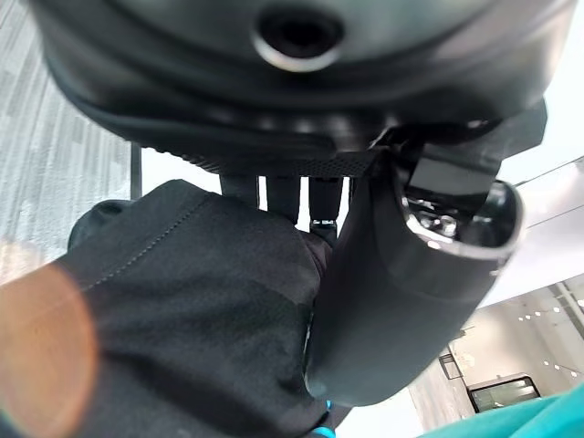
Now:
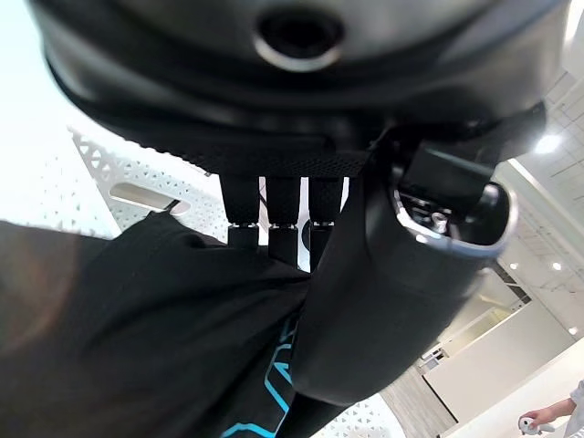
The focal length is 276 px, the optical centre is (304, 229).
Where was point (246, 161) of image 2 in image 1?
on the gripper
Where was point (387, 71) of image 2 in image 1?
on the gripper
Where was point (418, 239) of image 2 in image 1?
moved
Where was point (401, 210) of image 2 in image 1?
moved
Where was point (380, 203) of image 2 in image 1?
on the gripper
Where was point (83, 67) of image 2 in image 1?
on the gripper
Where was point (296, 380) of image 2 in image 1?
on the gripper
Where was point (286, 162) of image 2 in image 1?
on the gripper
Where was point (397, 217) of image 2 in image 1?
moved
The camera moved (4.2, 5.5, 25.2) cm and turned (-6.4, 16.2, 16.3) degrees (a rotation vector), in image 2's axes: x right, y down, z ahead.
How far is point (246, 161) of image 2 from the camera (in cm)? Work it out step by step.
Same point in image 1: it moves with the camera, so can't triangulate
Depth ≈ 7.6 cm
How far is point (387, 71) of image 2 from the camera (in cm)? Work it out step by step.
Same point in image 1: it moves with the camera, so can't triangulate
Depth ≈ 4.4 cm
